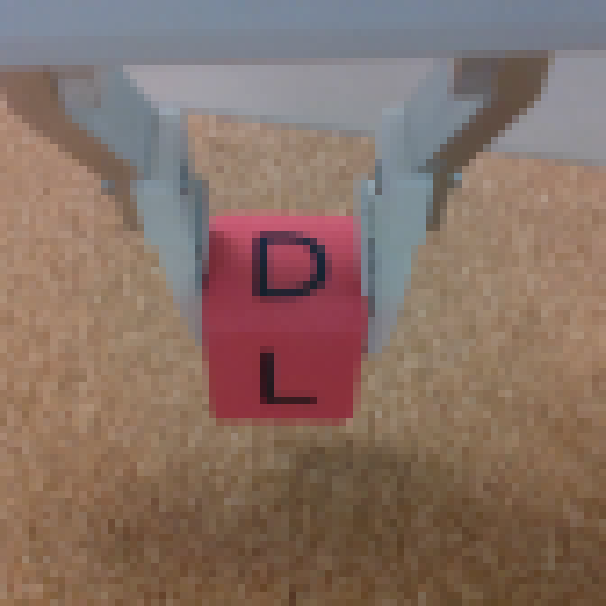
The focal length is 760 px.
### Find the distance between the surface at (x=54, y=270) and the camera. Use a full sentence.
Relative to the camera, the surface at (x=54, y=270) sits at a depth of 11.3 inches.

### So how far is the surface at (x=234, y=191) from the surface at (x=54, y=270)? Use a full sentence.
The surface at (x=234, y=191) and the surface at (x=54, y=270) sit about 3.3 inches from each other.

### Distance from camera to the surface at (x=234, y=191) minus distance to the surface at (x=263, y=450): what is it? Use a full sentence.
Relative to the camera, the surface at (x=234, y=191) is deeper than the surface at (x=263, y=450) by 3.6 inches.

### Estimate the distance from the camera to the surface at (x=393, y=458). Use a full sentence.
Measured from the camera, the surface at (x=393, y=458) is 9.3 inches away.

